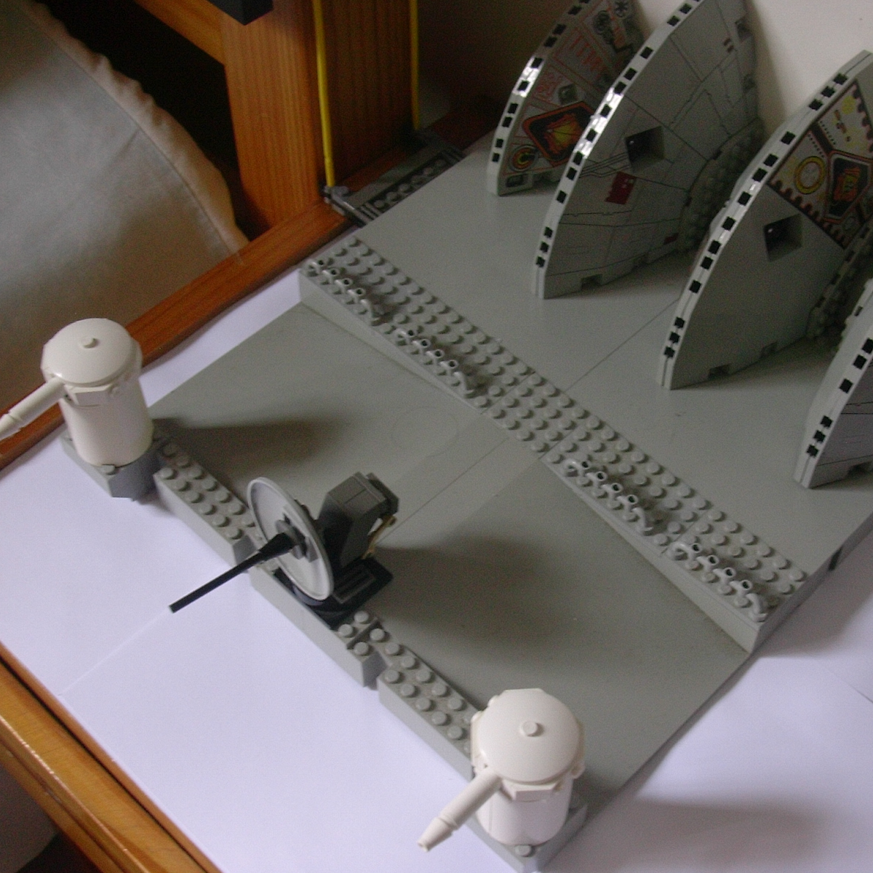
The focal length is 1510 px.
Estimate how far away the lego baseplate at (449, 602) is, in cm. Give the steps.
Edge pixels: (222, 357), (649, 757)
True size ≈ 22.9 cm
Size in the image = √((649 − 222)² + (757 − 357)²) = 585 px
Distance from the camera = focal length × true size / size in the image = 1510 × 22.9 / 585 = 59.1 cm
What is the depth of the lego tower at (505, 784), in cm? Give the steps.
Edge pixels: (502, 691), (433, 847)
True size ≈ 5.5 cm
Size in the image = √((502 − 433)² + (847 − 691)²) = 171 px
Distance from the camera = focal length × true size / size in the image = 1510 × 5.5 / 171 = 48.6 cm
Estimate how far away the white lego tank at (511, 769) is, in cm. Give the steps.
Edge pixels: (419, 844), (565, 705)
True size ≈ 6.5 cm
Size in the image = √((565 − 419)² + (844 − 705)²) = 202 px
Distance from the camera = focal length × true size / size in the image = 1510 × 6.5 / 202 = 48.6 cm
